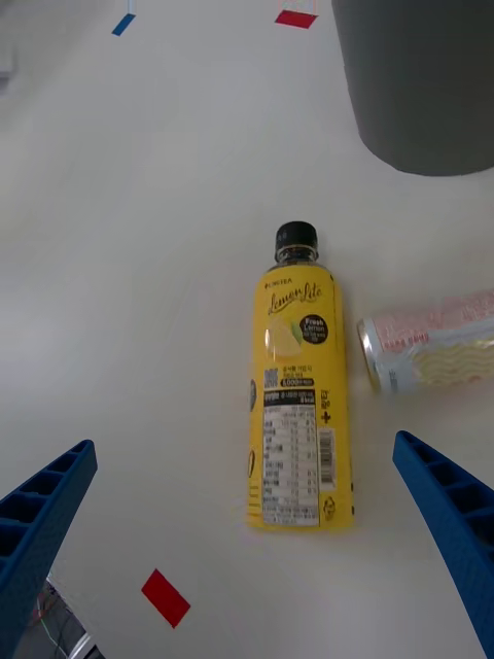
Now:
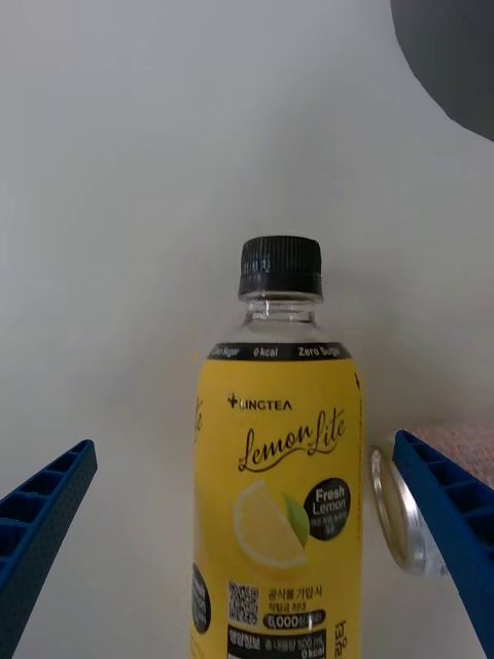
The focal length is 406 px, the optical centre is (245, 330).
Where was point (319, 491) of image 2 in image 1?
[307, 319]
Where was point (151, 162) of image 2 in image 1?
[237, 217]
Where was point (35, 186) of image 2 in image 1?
[180, 237]
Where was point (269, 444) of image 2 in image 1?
[281, 298]
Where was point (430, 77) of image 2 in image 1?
[379, 152]
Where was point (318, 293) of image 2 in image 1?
[313, 248]
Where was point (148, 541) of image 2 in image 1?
[231, 413]
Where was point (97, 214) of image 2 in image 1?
[209, 244]
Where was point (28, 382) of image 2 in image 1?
[171, 330]
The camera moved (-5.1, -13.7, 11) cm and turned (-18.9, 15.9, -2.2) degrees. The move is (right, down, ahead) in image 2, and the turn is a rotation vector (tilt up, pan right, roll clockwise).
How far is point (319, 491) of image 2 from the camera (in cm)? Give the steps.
Match in image 1: (307, 319)
Lens distortion: small
Corrected for the turn = (307, 319) rotated by (18.9, -15.9, 2.2) degrees = (196, 178)
Shift in y = 178 − 491 = -313 px
Pixels from centre = 178 − 330 = -152 px
Depth = (focal length × move down − pixels from centre × move ahead) / shift = (406 × (-13.7) − (-152) × 11) / (-313) = (-5562.2 − (-1672)) / (-313) = -3890.2 / (-313) = 12.4 cm
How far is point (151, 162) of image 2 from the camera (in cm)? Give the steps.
Match in image 1: (237, 217)
Lens distortion: small
Corrected for the turn = (237, 217) rotated by (18.9, -15.9, 2.2) degrees = (116, 37)
Shift in y = 37 − 162 = -125 px
Pixels from centre = 37 − 330 = -293 px
Depth = (focal length × move down − pixels from centre × move ahead) / shift = (406 × (-13.7) − (-293) × 11) / (-125) = (-5562.2 − (-3223)) / (-125) = -2339.2 / (-125) = 18.7 cm
